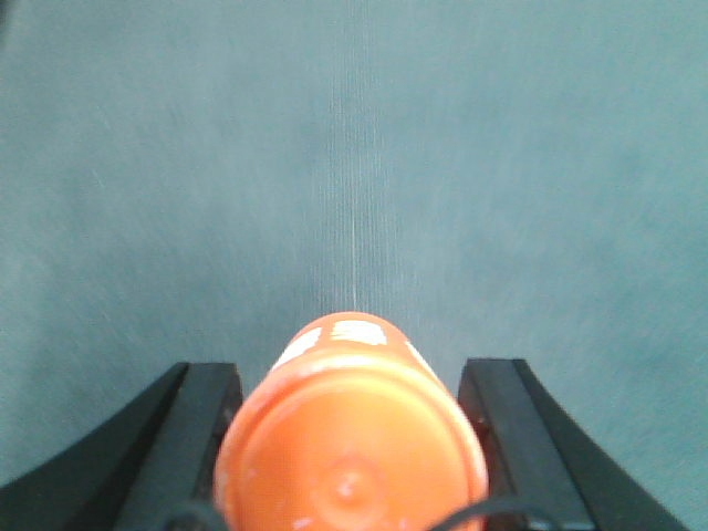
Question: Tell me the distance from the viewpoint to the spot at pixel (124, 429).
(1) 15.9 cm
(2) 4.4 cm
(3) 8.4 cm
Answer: (3) 8.4 cm

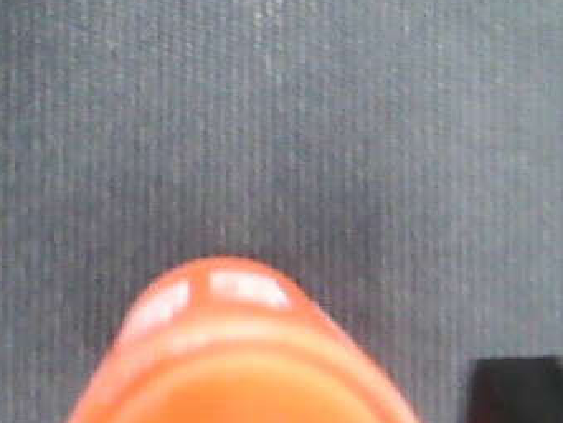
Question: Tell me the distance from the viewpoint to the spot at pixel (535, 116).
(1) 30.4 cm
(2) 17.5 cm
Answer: (2) 17.5 cm

